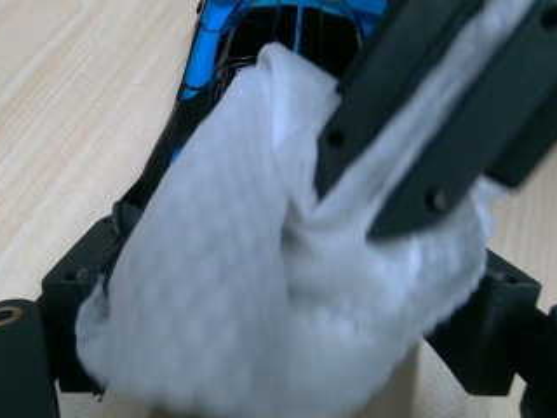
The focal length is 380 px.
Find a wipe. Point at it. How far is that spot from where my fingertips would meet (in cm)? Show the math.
Where the fingertips would meet: pixel (267, 234), depth ≈ 11.4 cm
Wipe: pixel (258, 317), depth ≈ 5.4 cm
Ahead = object depth - fingertip depth = 5.4 - 11.4 = -6.0 cm
Right of the fingertips ≈ -0.6 cm
Down from the fingertips ≈ 0.8 cm
Distance = √(ahead² + right² + down²) = √((-6.0)² + (-0.6)² + 0.8²) = 6.1 cm
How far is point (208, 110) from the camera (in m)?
0.088
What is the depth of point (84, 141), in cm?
12.9
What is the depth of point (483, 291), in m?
0.064
